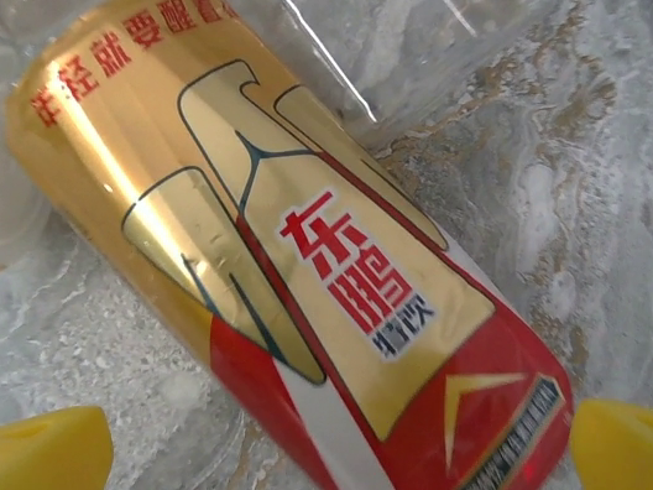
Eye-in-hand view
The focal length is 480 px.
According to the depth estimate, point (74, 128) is 9.2 cm from the camera.
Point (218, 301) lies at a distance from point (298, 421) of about 2.9 cm.
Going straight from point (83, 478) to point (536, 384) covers 9.4 cm.
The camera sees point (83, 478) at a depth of 7.7 cm.
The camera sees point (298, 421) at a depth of 9.7 cm.
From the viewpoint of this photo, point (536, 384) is 11.1 cm away.
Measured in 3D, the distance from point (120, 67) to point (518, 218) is 13.7 cm.
